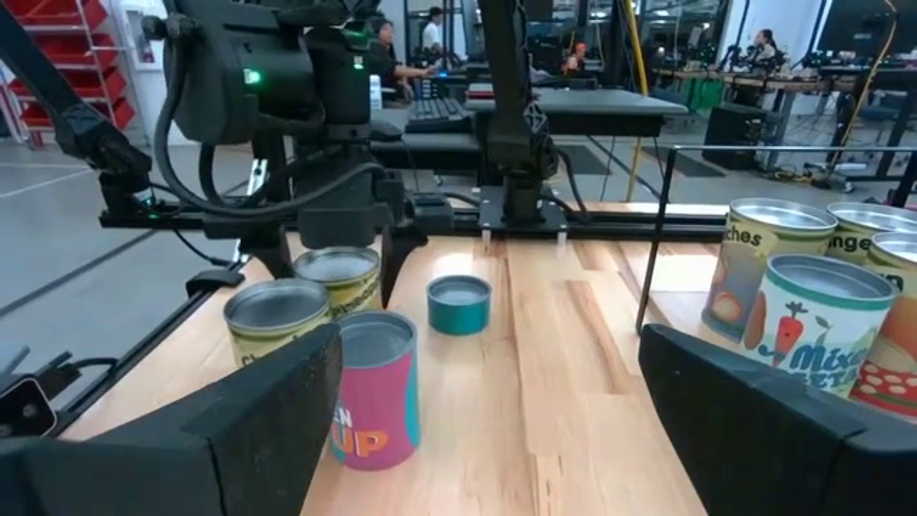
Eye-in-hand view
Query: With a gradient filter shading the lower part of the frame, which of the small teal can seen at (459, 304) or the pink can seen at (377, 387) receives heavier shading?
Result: The pink can.
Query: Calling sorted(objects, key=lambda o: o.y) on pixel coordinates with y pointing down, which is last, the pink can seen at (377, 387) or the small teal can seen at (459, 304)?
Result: The pink can.
